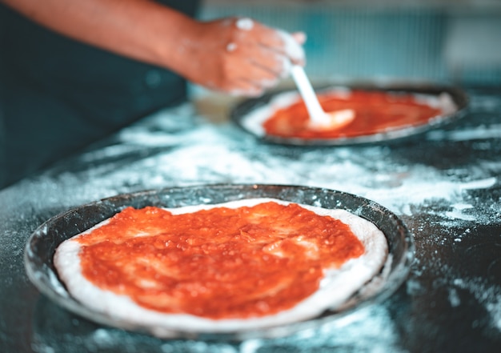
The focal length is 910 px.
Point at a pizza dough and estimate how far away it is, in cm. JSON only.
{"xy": [196, 323], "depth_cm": 68.9}
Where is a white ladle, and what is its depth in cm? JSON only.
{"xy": [315, 106], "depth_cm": 118.0}
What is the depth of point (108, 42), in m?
1.16
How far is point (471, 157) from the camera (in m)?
1.06
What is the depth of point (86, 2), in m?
1.14
